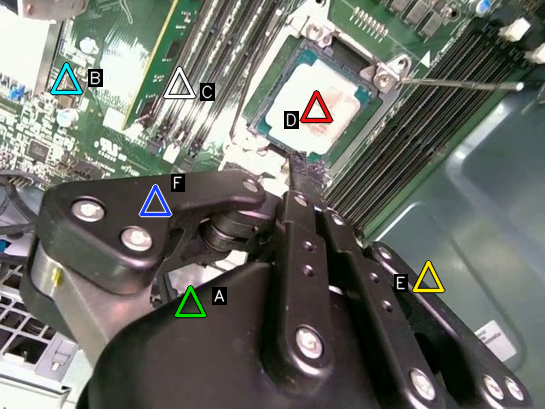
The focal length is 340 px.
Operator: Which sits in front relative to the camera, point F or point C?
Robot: point F
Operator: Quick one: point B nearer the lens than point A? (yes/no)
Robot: No
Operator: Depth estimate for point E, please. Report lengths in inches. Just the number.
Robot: 7.3
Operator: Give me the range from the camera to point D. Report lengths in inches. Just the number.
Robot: 7.4
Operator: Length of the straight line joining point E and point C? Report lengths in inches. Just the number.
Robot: 6.9
